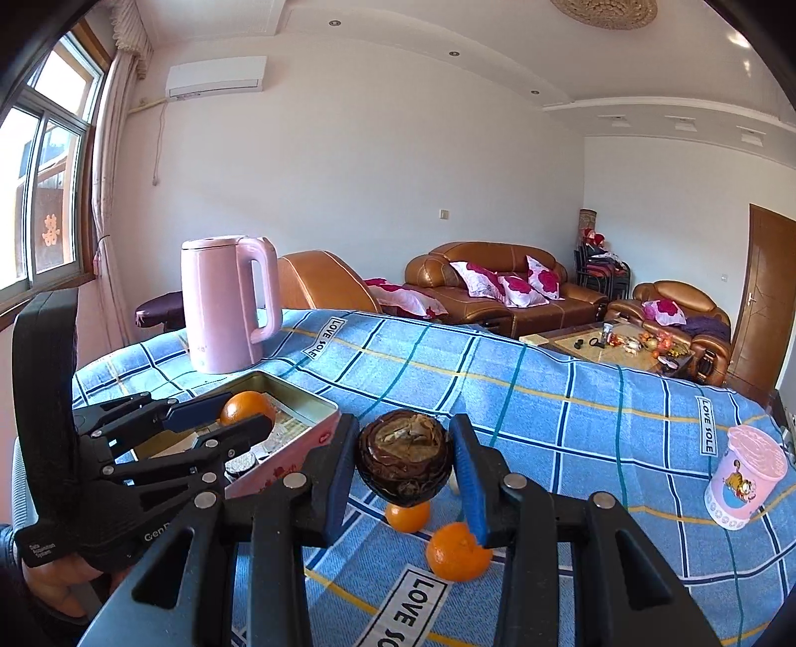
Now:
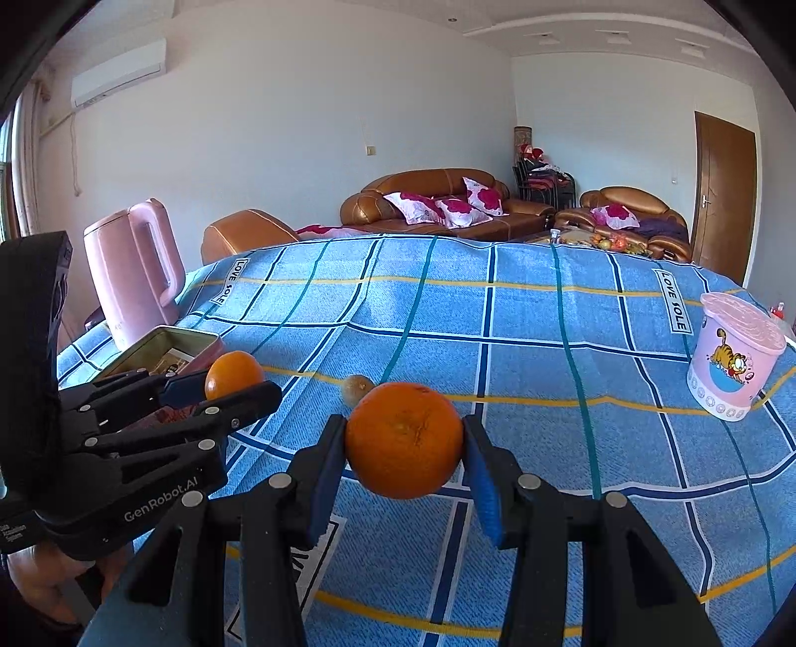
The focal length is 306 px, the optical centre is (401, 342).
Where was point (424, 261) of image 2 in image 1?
[514, 367]
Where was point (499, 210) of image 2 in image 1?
[556, 294]
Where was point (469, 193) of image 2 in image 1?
[530, 272]
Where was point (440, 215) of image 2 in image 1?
[500, 292]
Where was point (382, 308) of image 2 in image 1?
[476, 406]
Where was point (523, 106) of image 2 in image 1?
[591, 189]
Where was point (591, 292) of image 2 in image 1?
[644, 415]
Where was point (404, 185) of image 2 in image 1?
[471, 255]
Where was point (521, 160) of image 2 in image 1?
[582, 244]
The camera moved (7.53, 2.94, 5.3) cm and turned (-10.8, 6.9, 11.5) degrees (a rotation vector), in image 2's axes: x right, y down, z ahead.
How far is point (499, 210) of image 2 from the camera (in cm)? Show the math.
Same point in image 1: (556, 294)
Lens distortion: too large to triangulate
Depth by eye ≈ 268.8 cm
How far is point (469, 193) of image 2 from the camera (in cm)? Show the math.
Same point in image 1: (530, 272)
Lens distortion: too large to triangulate
Depth by eye ≈ 269.4 cm
